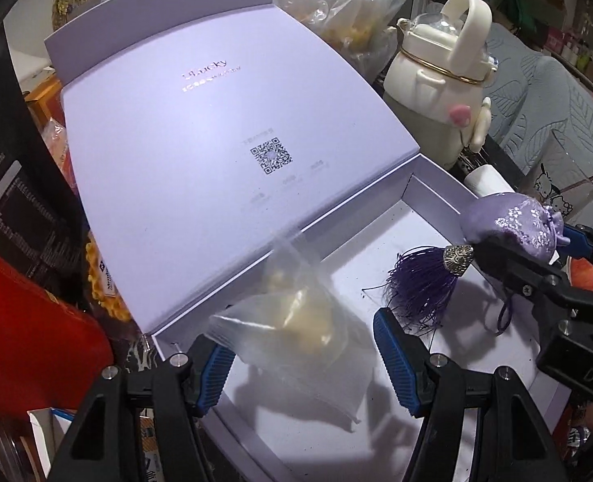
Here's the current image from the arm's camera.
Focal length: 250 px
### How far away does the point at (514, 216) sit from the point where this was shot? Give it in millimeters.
86mm

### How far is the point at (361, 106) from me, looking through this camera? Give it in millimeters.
163mm

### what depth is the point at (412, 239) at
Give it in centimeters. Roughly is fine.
19cm

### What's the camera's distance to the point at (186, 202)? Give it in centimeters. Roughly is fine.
12cm

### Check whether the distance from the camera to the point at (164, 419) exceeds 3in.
No

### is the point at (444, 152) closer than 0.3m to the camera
Yes

